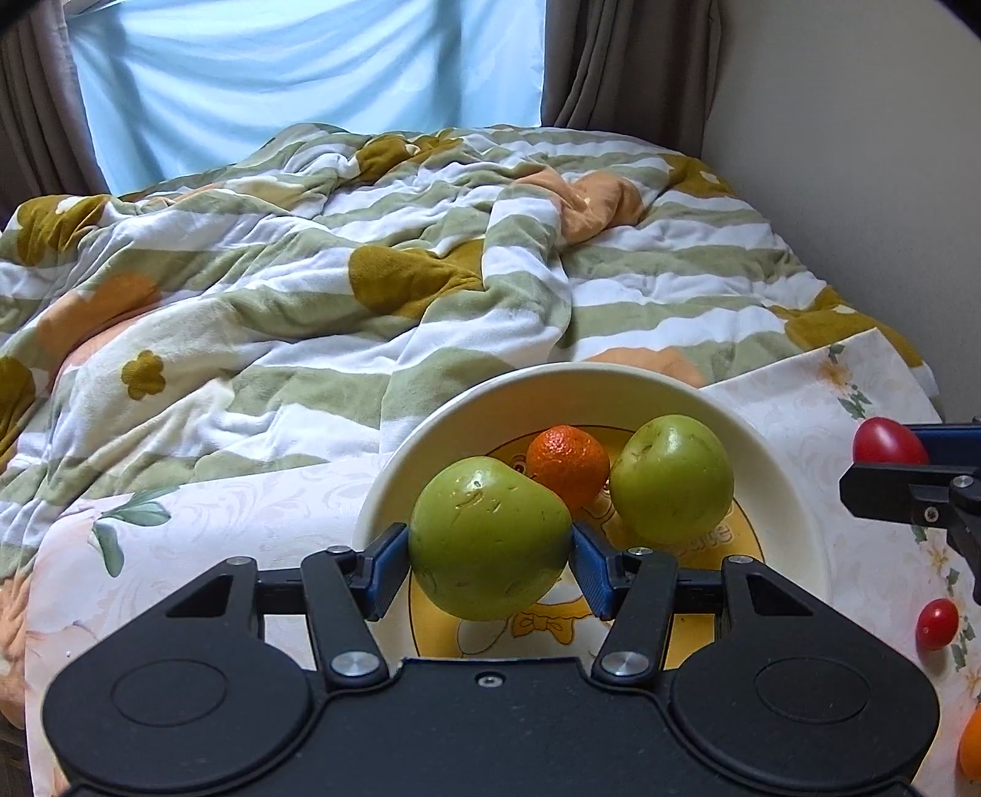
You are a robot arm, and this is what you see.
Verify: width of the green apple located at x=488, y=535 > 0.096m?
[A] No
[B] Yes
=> A
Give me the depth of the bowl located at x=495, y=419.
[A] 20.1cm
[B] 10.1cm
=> A
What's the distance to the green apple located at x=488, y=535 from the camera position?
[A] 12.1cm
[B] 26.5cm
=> A
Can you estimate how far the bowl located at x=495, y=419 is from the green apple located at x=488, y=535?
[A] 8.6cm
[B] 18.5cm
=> A
